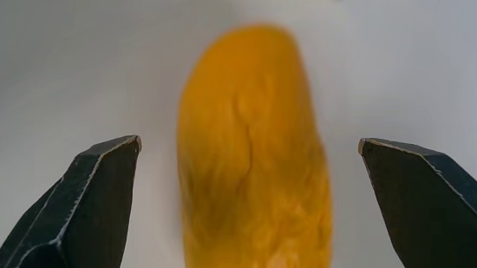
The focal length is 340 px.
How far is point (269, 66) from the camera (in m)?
0.110
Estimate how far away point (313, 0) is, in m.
0.171
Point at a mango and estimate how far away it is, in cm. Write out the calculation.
Pixel: (251, 179)
Edges: (178, 178), (328, 168)
Apparent size = √((328 − 178)² + (178 − 168)²) = 150 px
Actual size ≈ 5.0 cm
Depth = focal length × actual size / apparent size = 340 × 5.0 / 150 = 11.3 cm
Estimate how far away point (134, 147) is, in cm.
9.1
